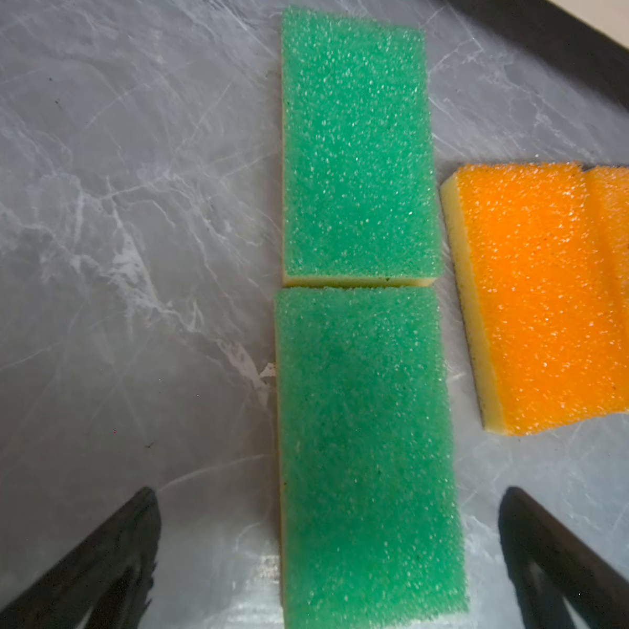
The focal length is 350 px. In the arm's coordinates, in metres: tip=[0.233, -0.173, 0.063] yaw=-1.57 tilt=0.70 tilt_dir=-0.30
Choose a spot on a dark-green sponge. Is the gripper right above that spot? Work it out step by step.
Dark-green sponge: pixel (369, 514)
Where the gripper would land: (305, 479)
Error right in the image ≈ 0.024 m
Error up in the image ≈ -0.013 m
Image right, in the arm's axes = (cos(yaw), sin(yaw)) = (cos(-1.57), sin(-1.57)) = (0.001, -1.000)
Image up, in the arm's axes = (-sin(yaw), cos(yaw)) = (1.000, 0.001)
Move = error right × image right + error up × image up = 0.024 × (0.001, -1.000) + (-0.013) × (1.000, 0.001) = (-0.013, -0.024) m
Goal = tip + move = (0.233, -0.173) + (-0.013, -0.024) = (0.220, -0.197) m
Length of the move = √((-0.013)² + (-0.024)²) = 0.027 m
Lined up (within 0.02 m)? 0.027 ≥ 0.02, so no
